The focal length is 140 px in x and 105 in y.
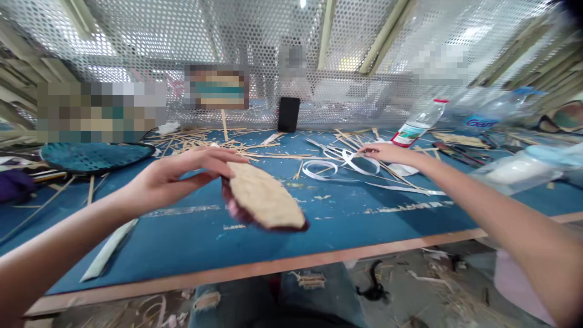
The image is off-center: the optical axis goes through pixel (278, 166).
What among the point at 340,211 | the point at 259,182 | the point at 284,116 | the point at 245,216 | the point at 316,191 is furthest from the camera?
the point at 284,116

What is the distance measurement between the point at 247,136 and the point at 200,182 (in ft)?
1.39

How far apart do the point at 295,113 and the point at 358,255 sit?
1.847ft

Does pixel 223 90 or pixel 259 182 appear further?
pixel 223 90

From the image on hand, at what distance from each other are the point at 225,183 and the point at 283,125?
1.554ft

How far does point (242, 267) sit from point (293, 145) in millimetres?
435

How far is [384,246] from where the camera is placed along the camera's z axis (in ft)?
0.80

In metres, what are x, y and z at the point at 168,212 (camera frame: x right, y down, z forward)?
(-0.209, 0.117, 0.274)

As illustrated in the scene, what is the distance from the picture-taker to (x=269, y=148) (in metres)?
0.48

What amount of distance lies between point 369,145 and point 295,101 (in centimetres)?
33.0

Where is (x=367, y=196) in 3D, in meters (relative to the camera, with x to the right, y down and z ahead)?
(0.206, 0.093, 0.331)

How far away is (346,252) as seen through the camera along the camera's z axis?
231 mm

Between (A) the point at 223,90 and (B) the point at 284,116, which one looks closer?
(A) the point at 223,90

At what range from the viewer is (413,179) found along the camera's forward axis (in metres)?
0.39

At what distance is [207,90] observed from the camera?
0.42m

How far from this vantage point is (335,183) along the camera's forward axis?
0.36 meters

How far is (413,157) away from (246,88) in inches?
20.47

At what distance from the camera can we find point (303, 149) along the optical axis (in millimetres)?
488

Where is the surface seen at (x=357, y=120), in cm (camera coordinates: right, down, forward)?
(40.6, -30.8, 74.0)

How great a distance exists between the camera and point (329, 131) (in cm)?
62.7

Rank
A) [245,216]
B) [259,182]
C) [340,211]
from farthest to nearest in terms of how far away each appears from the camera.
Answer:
[340,211] > [259,182] > [245,216]

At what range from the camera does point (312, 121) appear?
0.72 metres

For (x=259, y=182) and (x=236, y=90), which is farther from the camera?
(x=236, y=90)
